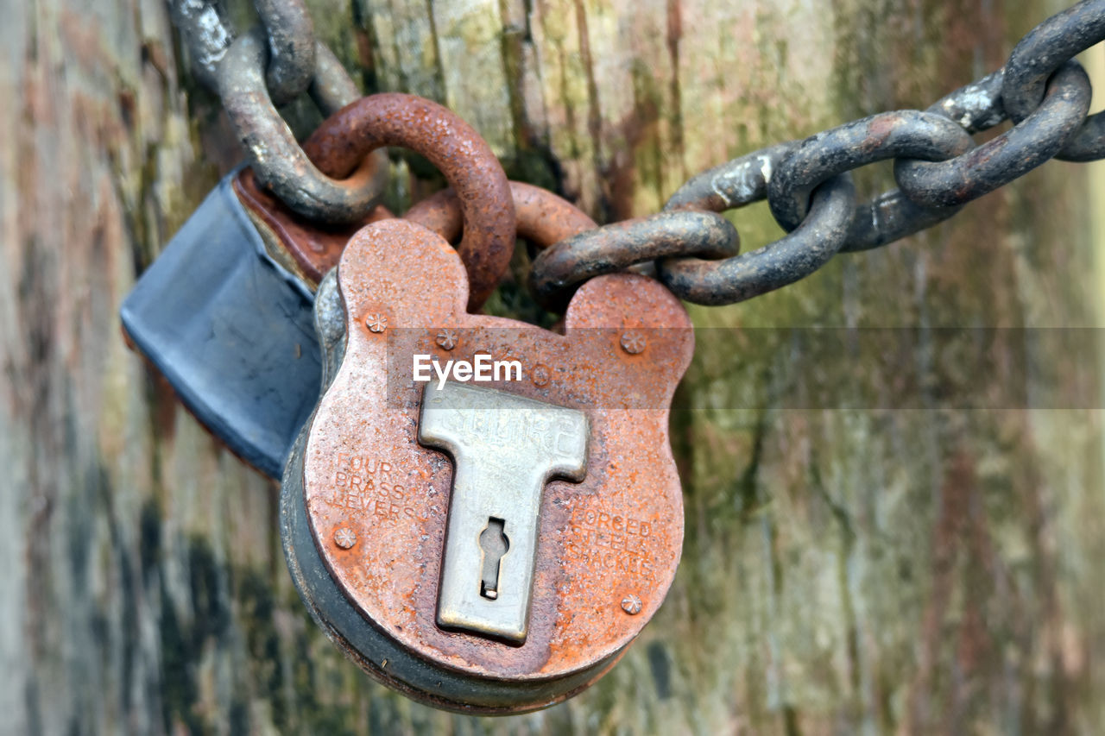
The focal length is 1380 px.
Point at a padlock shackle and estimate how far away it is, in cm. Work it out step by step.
Pixel: (441, 153)
Endpoints: (350, 104), (512, 241)
Span in the image = √((512 − 350)² + (241 − 104)²) = 212 px
Real span ≈ 3.7 cm
Distance from the camera = focal length × real span ÷ span in the image = 1380 × 3.7 ÷ 212 = 24.1 cm
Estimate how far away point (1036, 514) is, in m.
0.291
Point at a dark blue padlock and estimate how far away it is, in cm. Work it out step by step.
Pixel: (229, 330)
Endpoints: (189, 217), (277, 476)
Span in the image = √((277 − 189)² + (476 − 217)²) = 274 px
Real span ≈ 5.0 cm
Distance from the camera = focal length × real span ÷ span in the image = 1380 × 5.0 ÷ 274 = 25.2 cm
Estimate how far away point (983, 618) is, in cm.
28.5
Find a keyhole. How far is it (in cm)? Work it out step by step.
Pixel: (492, 556)
Endpoints: (489, 598), (495, 518)
Span in the image = √((495 − 489)² + (598 − 518)²) = 80 px
Real span ≈ 1.3 cm
Distance from the camera = focal length × real span ÷ span in the image = 1380 × 1.3 ÷ 80 = 22.4 cm
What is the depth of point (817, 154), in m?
0.225
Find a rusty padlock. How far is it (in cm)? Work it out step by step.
Pixel: (484, 479)
Endpoints: (476, 223), (497, 713)
Span in the image = √((497 − 476)² + (713 − 223)²) = 490 px
Real span ≈ 8.1 cm
Distance from the camera = focal length × real span ÷ span in the image = 1380 × 8.1 ÷ 490 = 22.8 cm
